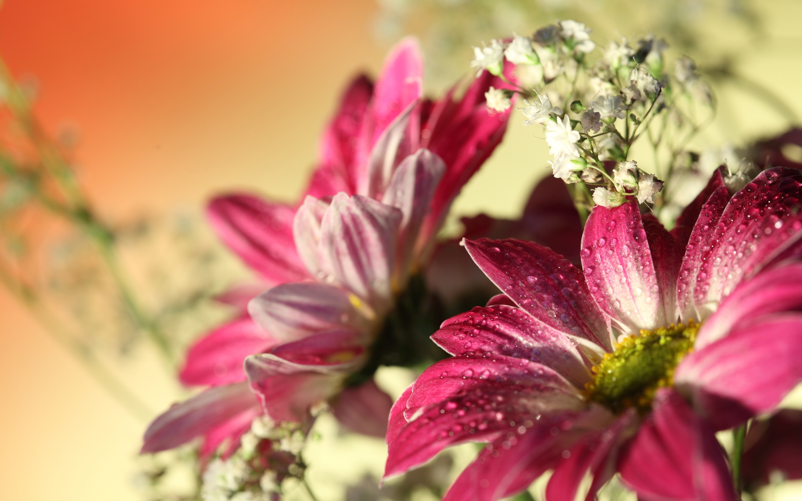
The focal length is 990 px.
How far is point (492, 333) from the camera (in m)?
0.128
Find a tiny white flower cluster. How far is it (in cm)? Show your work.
Pixel: (606, 106)
Edge pixels: (490, 42), (669, 152)
Span in pixels = √((669 - 490)² + (152 - 42)²) = 210 px
Physical span ≈ 2.8 cm
Depth = focal length · physical span / span in pixels = 990 · 2.8 / 210 = 13.2 cm
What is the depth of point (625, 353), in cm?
13.0
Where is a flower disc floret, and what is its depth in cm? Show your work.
Pixel: (640, 367)
Edge pixels: (593, 401), (698, 325)
Span in pixels = √((698 - 593)² + (401 - 325)²) = 130 px
Physical span ≈ 1.7 cm
Depth = focal length · physical span / span in pixels = 990 · 1.7 / 130 = 12.9 cm
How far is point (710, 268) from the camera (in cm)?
12.3
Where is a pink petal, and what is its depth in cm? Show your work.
Pixel: (471, 407)
Edge pixels: (390, 442), (560, 377)
Span in pixels = √((560 - 390)² + (442 - 377)²) = 182 px
Physical span ≈ 2.2 cm
Depth = focal length · physical span / span in pixels = 990 · 2.2 / 182 = 12.0 cm
